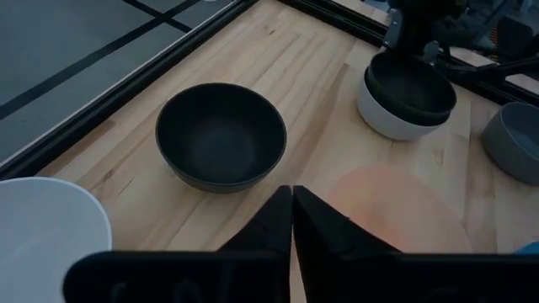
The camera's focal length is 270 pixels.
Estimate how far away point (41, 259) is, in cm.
27.1
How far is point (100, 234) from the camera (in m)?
0.249
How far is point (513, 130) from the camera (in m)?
0.537
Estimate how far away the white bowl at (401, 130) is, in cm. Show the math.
True size ≈ 12.2 cm
Opposite edges: (360, 93), (420, 136)
Size in the image = √((420 - 360)² + (136 - 93)²) = 74 px
Depth = focal length × true size / size in the image = 270 × 12.2 / 74 = 44.5 cm
